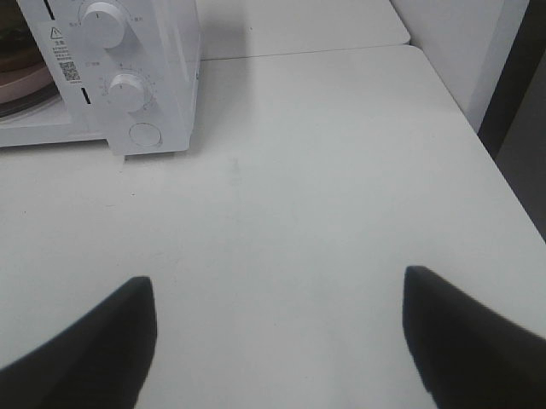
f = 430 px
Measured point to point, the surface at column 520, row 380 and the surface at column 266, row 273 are 35.6 centimetres apart.
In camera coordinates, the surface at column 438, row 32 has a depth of 62.5 centimetres.
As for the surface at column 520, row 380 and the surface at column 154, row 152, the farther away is the surface at column 154, row 152.
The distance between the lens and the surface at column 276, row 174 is 50.8 centimetres.
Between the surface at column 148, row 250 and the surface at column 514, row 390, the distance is 41.0 centimetres.
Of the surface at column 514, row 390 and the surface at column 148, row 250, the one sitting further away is the surface at column 148, row 250.
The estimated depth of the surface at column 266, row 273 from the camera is 41.8 centimetres.
